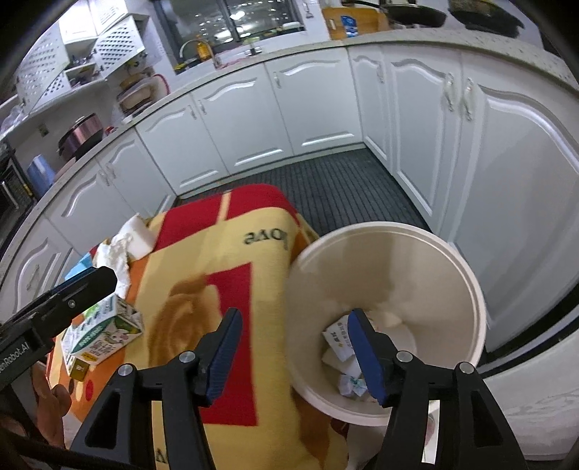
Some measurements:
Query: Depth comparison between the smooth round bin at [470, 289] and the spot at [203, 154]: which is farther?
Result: the spot at [203, 154]
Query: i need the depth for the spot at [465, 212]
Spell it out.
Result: forty-seven centimetres
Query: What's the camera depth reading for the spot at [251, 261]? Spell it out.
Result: twenty-three centimetres
